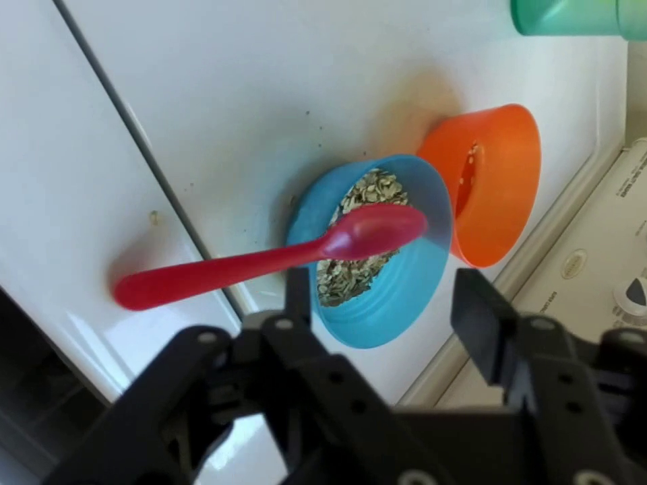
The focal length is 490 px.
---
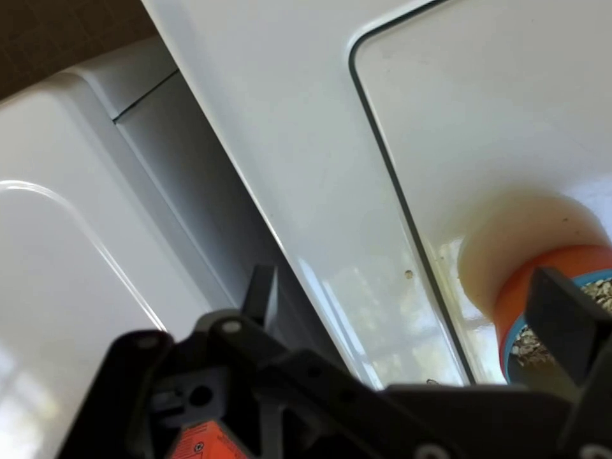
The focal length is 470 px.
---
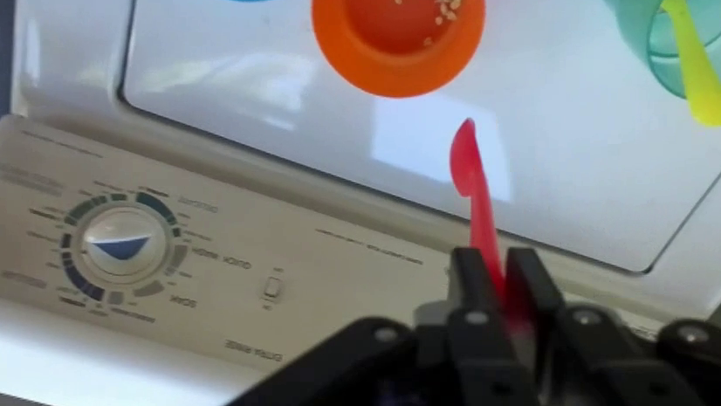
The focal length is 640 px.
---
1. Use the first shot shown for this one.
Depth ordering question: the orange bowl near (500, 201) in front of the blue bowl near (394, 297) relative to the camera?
no
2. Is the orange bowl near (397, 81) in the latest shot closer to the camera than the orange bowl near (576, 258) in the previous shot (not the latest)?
no
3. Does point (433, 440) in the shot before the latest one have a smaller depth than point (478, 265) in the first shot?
yes
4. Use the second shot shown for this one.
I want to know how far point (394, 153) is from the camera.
0.283 m
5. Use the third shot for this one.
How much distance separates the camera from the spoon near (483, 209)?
0.185 m
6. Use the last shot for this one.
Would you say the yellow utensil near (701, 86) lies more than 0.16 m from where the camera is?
yes
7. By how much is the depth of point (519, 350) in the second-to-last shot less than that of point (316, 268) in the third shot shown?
0.196 m
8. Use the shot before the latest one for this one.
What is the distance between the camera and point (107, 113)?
0.297 m
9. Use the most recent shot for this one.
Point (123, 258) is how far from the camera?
0.495 m
